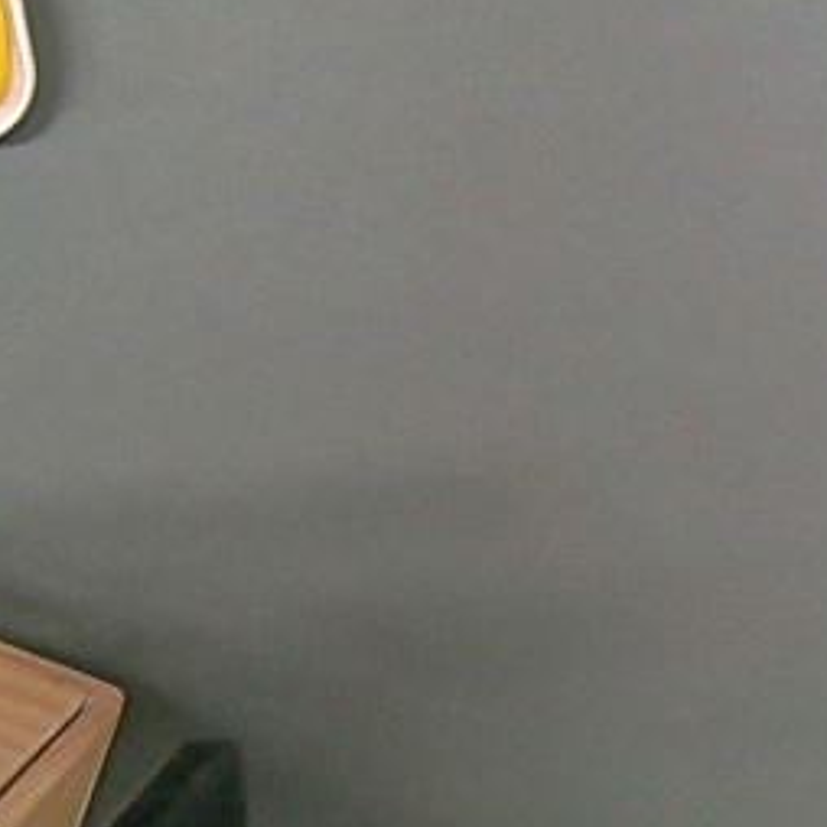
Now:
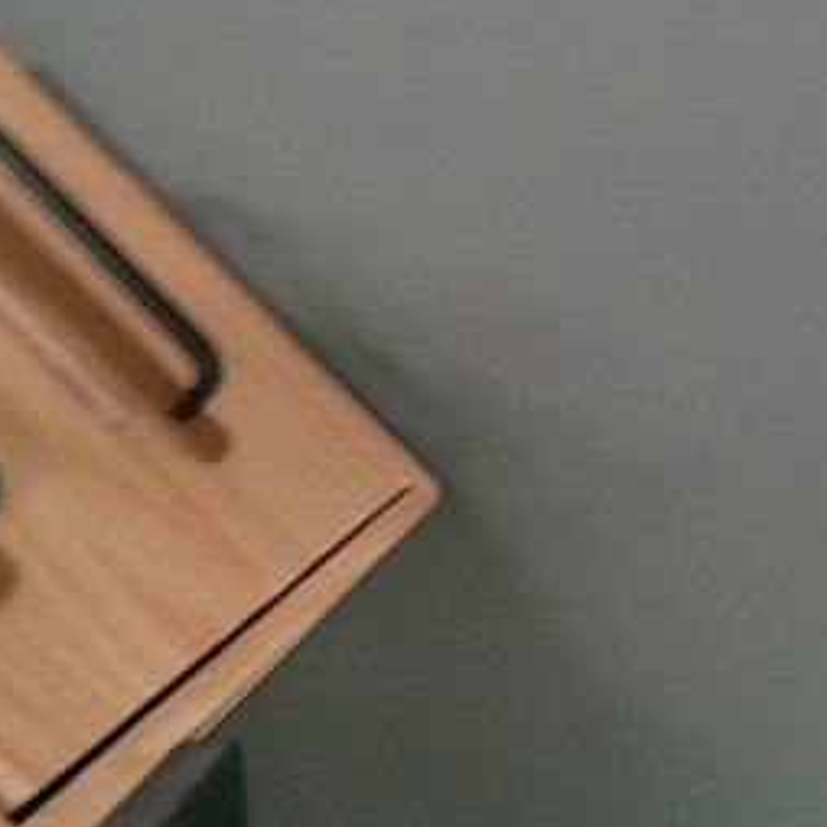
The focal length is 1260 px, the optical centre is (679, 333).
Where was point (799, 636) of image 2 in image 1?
[513, 683]
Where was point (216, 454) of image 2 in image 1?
out of view
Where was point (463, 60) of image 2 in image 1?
out of view
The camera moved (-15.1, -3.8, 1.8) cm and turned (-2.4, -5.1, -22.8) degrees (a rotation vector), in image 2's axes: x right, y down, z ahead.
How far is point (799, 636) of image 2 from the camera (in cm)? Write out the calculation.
Match in image 1: (513, 683)
Lens distortion: small
Corrected for the turn = (513, 683) rotated by (2.4, 5.1, 22.8) degrees = (515, 557)
Parallax in x = 515 - 799 = -284 px
Pixels from centre = 515 - 679 = -164 px
Depth = (focal length · move right - pixels from centre · move ahead) / parallax = (1260 · (-15.1) - (-164) · 1.8) / (-284) = (-19026 - (-295.2)) / (-284) = -18730.8 / (-284) = 66.0 cm
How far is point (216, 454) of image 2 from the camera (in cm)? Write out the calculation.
Match in image 1: out of view, so can't triangulate
Depth by eye ≈ 53.9 cm
